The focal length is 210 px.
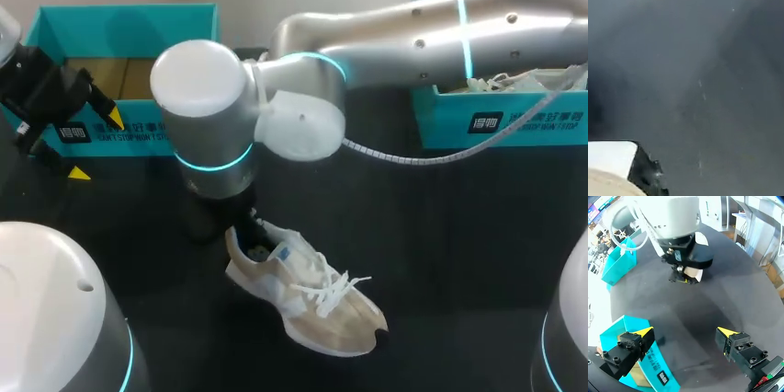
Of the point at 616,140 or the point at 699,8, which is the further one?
the point at 699,8

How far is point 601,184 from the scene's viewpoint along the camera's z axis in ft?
0.247

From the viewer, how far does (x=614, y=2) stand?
0.161 m

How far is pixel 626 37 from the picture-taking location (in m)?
0.160

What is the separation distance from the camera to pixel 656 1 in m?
0.167

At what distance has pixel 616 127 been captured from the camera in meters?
0.151

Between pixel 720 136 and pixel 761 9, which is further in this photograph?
pixel 761 9

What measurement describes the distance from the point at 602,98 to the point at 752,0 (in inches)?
6.30

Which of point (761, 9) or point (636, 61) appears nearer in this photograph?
point (636, 61)

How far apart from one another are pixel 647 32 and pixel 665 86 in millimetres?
47

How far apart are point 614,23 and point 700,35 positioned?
68 millimetres

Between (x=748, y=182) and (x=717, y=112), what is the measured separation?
0.212 ft

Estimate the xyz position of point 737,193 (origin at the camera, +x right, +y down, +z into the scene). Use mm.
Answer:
(45, 77, 161)

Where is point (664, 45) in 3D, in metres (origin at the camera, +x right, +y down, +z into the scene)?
(-0.016, -0.042, 0.164)

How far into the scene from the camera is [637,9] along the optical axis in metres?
0.164

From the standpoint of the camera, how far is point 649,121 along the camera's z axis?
155mm

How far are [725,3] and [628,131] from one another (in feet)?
0.452

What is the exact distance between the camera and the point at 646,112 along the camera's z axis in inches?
6.12

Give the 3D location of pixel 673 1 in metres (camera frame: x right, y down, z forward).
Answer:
(-0.009, -0.083, 0.170)

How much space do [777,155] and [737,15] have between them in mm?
127

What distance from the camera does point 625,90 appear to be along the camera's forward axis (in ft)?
0.507
